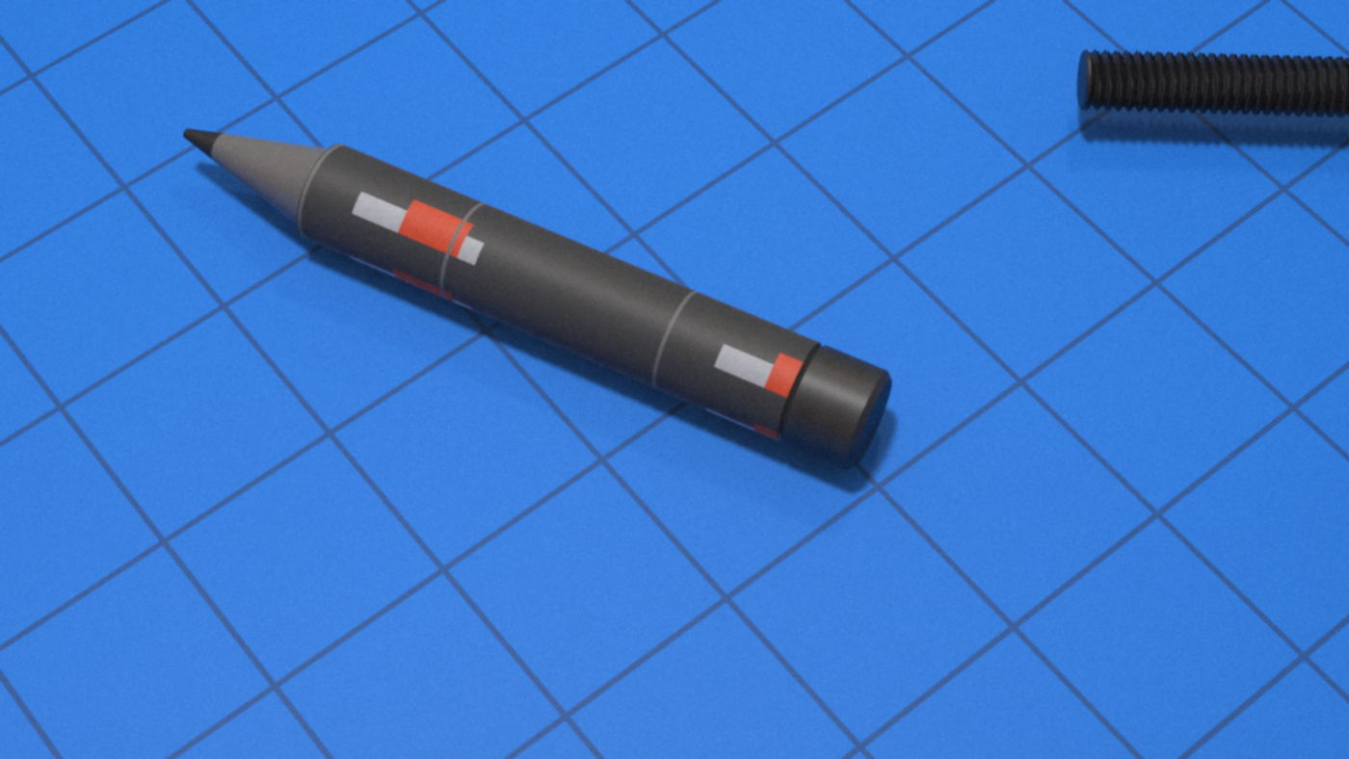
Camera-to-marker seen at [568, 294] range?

32.6 cm

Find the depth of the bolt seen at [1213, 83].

35.0 cm

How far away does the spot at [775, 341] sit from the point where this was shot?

32.1 cm

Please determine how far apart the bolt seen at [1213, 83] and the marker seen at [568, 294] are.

10.9 cm

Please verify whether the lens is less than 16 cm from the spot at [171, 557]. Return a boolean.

False

